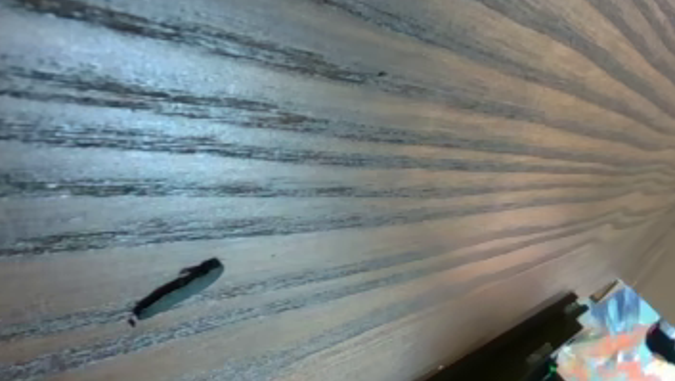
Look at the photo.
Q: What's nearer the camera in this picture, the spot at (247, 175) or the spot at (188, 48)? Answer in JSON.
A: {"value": "spot at (188, 48)"}
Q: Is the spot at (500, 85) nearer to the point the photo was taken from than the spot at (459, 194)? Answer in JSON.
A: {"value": true}
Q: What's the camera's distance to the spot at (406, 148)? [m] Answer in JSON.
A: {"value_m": 0.103}
